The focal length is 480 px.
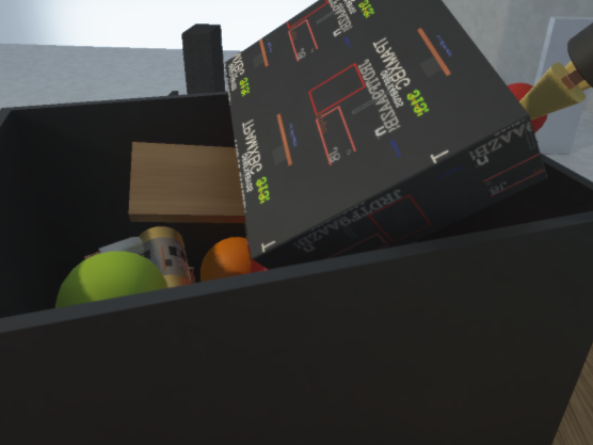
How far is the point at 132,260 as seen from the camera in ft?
1.09

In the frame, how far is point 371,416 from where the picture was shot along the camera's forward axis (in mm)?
307

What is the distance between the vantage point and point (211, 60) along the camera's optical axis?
1356 millimetres

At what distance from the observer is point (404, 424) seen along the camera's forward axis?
32.2 cm

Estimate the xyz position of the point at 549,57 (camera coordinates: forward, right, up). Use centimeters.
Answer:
(225.7, 122.1, 80.0)

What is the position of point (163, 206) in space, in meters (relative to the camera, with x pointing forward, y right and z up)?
(0.383, -0.105, 0.013)

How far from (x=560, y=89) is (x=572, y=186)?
0.16 meters

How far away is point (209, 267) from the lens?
494 millimetres

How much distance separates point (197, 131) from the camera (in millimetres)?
482

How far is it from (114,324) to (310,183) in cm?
13.6

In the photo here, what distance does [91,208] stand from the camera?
0.49m

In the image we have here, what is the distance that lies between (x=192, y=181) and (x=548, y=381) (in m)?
0.30

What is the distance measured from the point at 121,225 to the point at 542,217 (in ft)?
1.30

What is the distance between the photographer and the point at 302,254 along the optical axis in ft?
0.98
